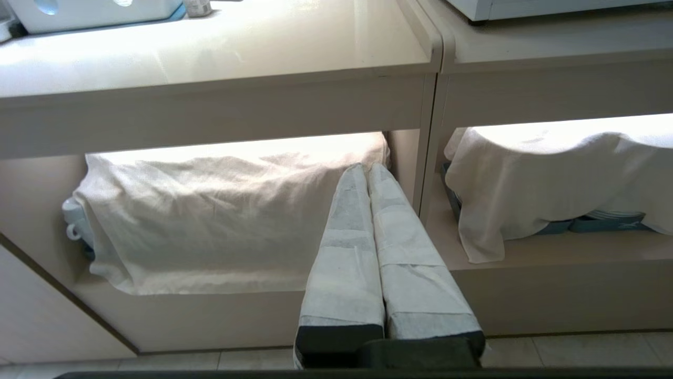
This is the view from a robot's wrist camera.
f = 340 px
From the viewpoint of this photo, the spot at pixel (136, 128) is 513 millimeters away.
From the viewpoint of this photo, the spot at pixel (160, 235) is 822 millimeters away.
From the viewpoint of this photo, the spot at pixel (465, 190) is 858 millimeters away.
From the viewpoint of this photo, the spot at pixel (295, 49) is 520 millimeters away.
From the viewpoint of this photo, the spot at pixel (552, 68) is 459 millimeters away.
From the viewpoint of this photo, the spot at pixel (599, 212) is 822 millimeters away.
